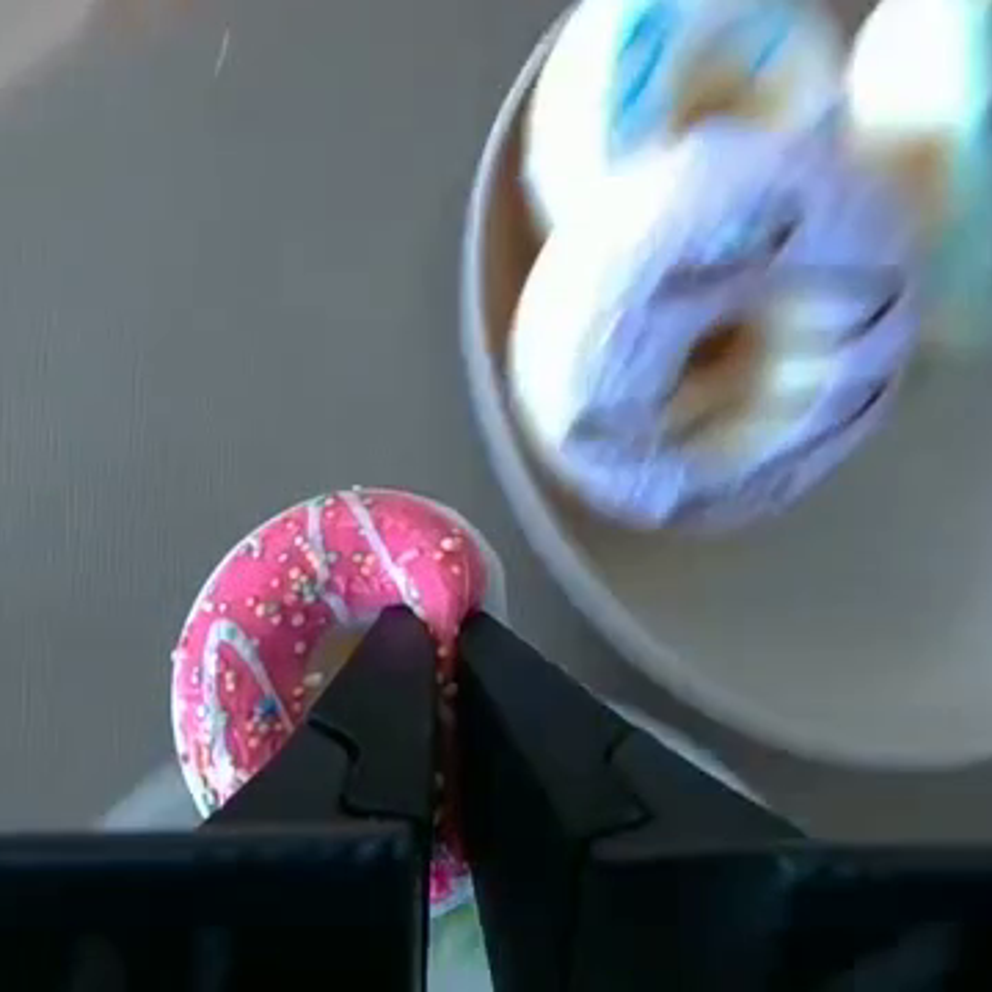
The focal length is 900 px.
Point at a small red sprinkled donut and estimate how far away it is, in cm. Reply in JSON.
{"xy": [359, 552], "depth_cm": 10.9}
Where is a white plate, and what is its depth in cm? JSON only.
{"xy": [905, 629], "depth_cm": 21.9}
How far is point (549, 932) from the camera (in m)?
0.068
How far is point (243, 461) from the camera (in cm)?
20.3
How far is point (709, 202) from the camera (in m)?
0.153
